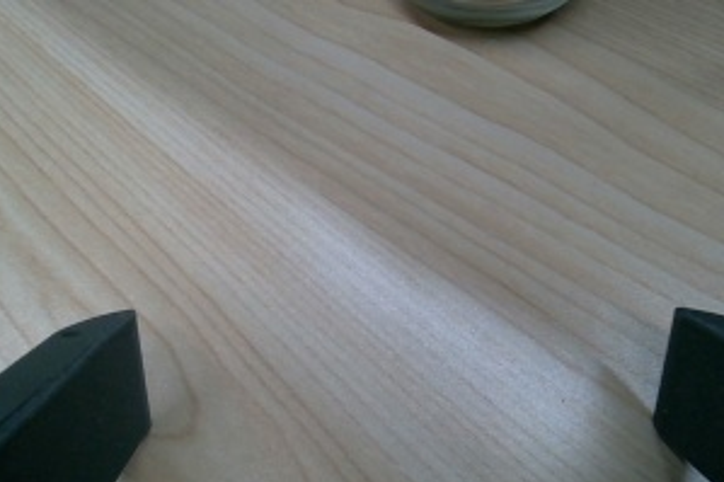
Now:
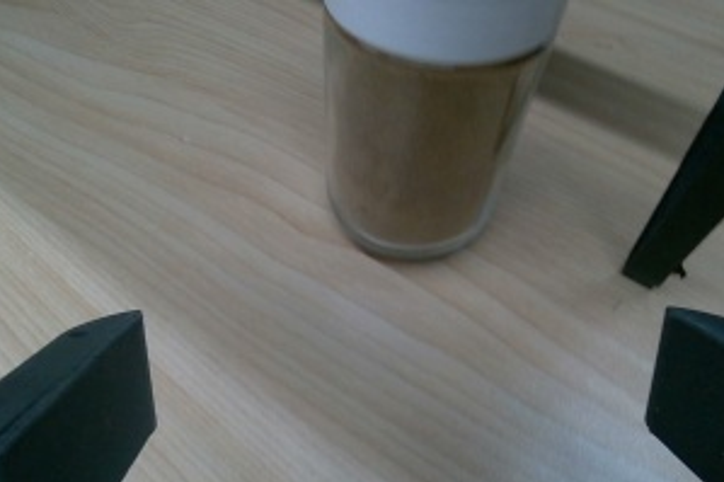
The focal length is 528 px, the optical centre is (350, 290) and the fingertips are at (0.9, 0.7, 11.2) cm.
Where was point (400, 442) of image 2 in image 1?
[466, 235]
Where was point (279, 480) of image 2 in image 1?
[302, 272]
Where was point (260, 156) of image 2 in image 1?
out of view
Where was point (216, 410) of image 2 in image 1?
[221, 192]
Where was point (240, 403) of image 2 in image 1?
[251, 186]
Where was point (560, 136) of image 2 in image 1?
out of view
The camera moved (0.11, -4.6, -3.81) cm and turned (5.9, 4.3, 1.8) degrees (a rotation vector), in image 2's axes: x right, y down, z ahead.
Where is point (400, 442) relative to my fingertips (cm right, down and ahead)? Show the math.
Same point in image 1: (466, 235)
Lens distortion: small
Without the rotation = (466, 235) rotated by (-5.9, -4.3, -1.8) degrees = (424, 287)
Shift in y = 287 - 442 = -155 px
Pixels from centre = 287 - 290 = -3 px
Depth = (focal length * move down - pixels from centre * move ahead) / shift = (528 * (-4.6) - (-3) * (-3.81)) / (-155) = (-2428.8 - 11.43) / (-155) = -2440.23 / (-155) = 15.7 cm
Right of the camera = (x - centre x) * depth / focal length = (400 - 350) * 15.7 / 528 = 1.5 cm
Down from the camera = (y - centre y) * depth / focal length = (442 - 290) * 15.7 / 528 = 4.5 cm
From the fingertips = (right, down, depth) - fingertips = (1.5, 4.5, 15.7) - (0.9, 0.7, 11.2) = (0.6, 3.8, 4.5) cm
Between the fingers? no
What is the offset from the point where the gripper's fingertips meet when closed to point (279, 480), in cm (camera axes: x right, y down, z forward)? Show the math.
Same point in image 1: (302, 272)
Lens distortion: small
Without the rotation = (302, 272) rotated by (-5.9, -4.3, -1.8) degrees = (262, 329)
Shift in y = 329 - 480 = -151 px
Pixels from centre = 329 - 290 = 39 px
Depth = (focal length * move down - pixels from centre * move ahead) / shift = (528 * (-4.6) - 39 * (-3.81)) / (-151) = (-2428.8 - (-148.59)) / (-151) = -2280.21 / (-151) = 15.1 cm
Right of the camera = (x - centre x) * depth / focal length = (279 - 350) * 15.1 / 528 = -2.0 cm
Down from the camera = (y - centre y) * depth / focal length = (480 - 290) * 15.1 / 528 = 5.4 cm
From the fingertips = (right, down, depth) - fingertips = (-2.0, 5.4, 15.1) - (0.9, 0.7, 11.2) = (-2.9, 4.7, 3.9) cm
Between the fingers? no
